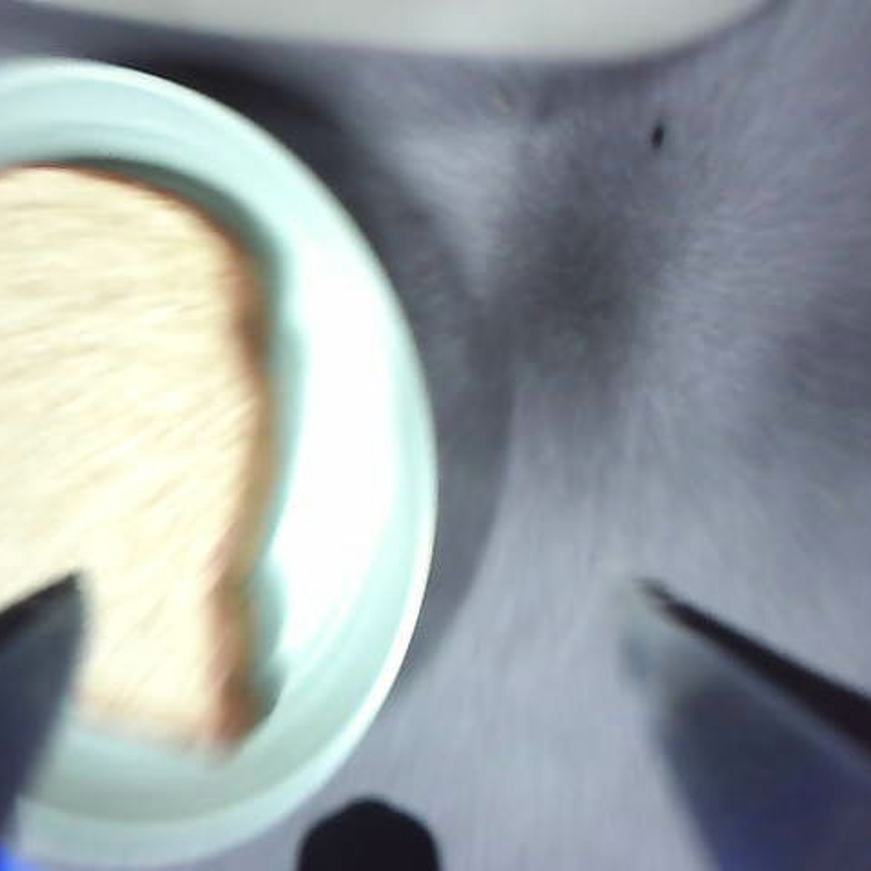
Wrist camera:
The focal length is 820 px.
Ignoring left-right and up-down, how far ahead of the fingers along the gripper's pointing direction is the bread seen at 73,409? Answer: 71 mm.
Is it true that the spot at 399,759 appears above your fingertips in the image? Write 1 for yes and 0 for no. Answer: 0.
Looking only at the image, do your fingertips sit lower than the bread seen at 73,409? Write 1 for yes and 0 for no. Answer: 1.
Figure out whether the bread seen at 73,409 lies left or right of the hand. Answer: Left.
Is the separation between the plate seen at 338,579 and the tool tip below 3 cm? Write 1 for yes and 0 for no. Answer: 0
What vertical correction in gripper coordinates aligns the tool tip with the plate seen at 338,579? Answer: Down: 34 mm.
